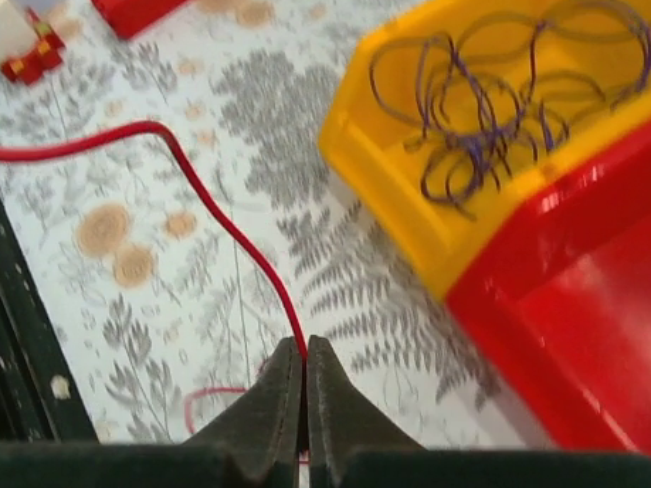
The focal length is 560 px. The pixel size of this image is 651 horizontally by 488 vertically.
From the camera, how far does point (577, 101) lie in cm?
33.0

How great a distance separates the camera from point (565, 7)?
0.317 m

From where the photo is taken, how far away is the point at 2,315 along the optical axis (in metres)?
0.351

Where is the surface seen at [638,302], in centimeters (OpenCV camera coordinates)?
(15.0, 2.8, 26.8)

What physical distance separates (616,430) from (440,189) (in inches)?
6.16

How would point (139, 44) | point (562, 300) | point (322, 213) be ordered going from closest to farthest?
point (562, 300) → point (322, 213) → point (139, 44)

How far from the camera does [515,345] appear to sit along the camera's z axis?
23.1cm

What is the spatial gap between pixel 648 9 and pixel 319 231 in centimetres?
19.9

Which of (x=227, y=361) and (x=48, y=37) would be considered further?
(x=48, y=37)

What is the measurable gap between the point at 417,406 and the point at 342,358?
0.046 meters

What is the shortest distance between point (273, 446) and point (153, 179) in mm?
326

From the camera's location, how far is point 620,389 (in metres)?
0.251

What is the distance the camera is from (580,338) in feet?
0.870

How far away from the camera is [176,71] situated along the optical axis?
0.423 meters

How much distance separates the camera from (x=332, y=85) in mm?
382

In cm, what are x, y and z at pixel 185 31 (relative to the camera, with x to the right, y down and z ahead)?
(-11.1, -16.6, 44.4)

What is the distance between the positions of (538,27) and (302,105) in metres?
0.149

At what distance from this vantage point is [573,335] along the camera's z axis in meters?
0.266

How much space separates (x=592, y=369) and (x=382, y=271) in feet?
0.373

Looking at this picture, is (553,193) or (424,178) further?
(424,178)

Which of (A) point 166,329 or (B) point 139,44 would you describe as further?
(B) point 139,44

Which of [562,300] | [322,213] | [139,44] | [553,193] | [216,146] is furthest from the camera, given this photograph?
[139,44]

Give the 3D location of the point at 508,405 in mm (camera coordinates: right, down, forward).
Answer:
(86, 76, 260)
